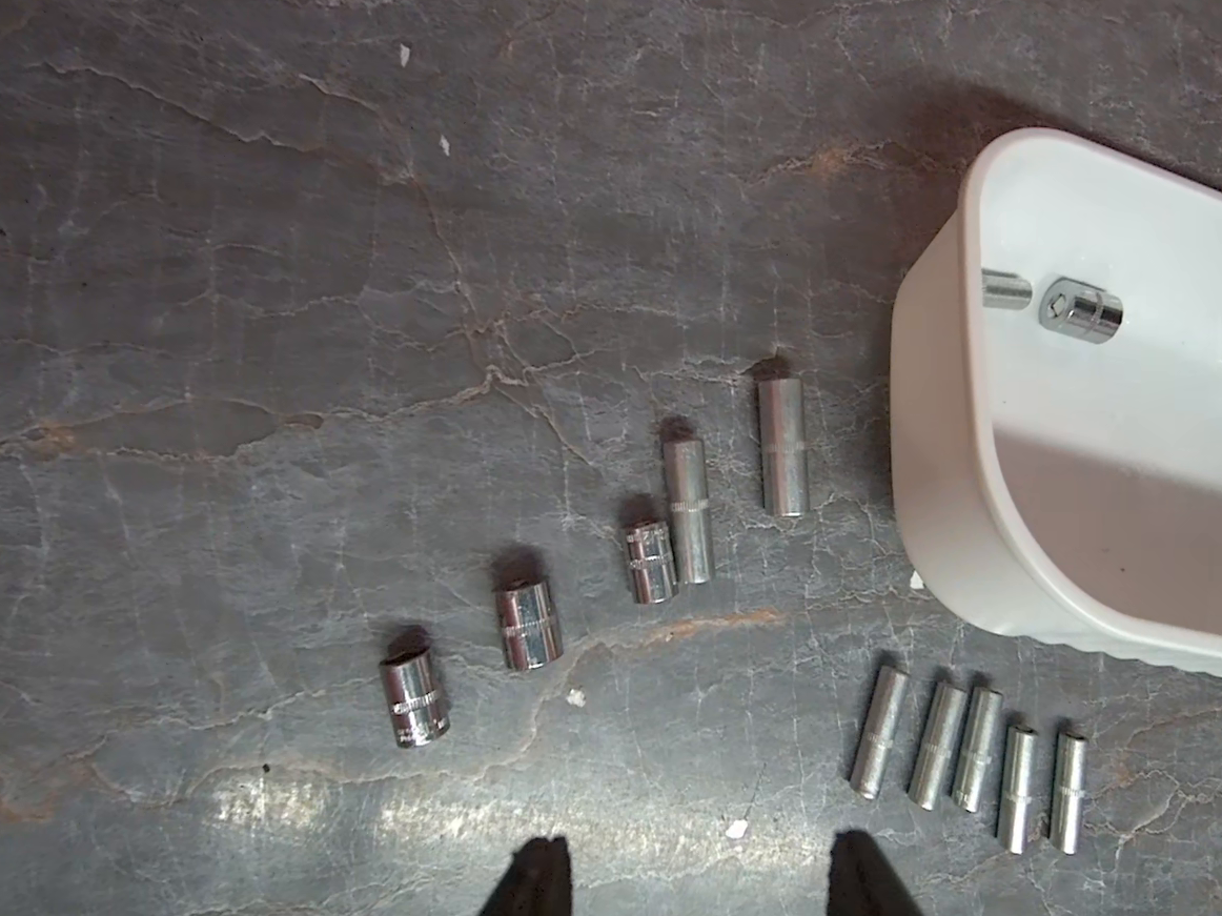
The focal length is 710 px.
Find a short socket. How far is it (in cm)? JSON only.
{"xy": [531, 640], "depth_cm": 23.3}
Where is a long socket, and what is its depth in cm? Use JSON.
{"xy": [882, 719], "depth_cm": 27.7}
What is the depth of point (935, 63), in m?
0.29
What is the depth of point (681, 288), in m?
0.26
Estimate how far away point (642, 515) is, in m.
0.26
